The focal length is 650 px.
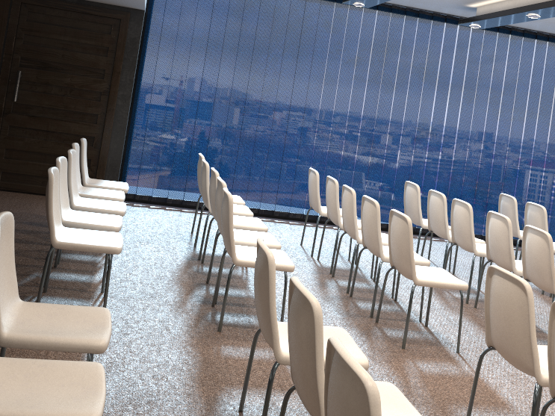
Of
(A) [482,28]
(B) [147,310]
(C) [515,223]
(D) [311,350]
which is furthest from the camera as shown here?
(A) [482,28]

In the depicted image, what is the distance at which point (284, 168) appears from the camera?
8.87 meters

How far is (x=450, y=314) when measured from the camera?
19.1 ft

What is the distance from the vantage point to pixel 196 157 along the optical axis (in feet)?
28.3

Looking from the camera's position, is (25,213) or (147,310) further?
(25,213)

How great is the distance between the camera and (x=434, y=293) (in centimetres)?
640

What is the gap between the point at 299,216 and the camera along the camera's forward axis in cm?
906

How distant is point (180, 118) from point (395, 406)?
630cm

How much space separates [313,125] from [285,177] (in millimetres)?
799

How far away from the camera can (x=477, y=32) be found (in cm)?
908

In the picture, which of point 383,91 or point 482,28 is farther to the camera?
point 383,91

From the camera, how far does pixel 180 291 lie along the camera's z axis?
207 inches

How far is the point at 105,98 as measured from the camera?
26.4 feet

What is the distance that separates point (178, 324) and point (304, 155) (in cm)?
470

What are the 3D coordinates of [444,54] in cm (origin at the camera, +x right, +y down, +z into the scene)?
(235, -215, 902)

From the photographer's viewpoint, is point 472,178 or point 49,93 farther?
point 472,178

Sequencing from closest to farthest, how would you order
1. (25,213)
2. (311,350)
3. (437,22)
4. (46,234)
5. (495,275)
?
(311,350)
(495,275)
(46,234)
(25,213)
(437,22)

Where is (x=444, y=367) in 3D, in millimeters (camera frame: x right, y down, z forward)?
(1091, 1019, 4555)

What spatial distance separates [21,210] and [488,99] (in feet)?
20.9

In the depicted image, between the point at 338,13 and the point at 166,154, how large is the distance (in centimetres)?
298

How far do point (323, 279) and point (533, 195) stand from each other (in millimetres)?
4830

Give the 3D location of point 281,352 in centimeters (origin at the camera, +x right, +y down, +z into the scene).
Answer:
(2, 61, 300)

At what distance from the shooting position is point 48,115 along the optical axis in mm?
7982
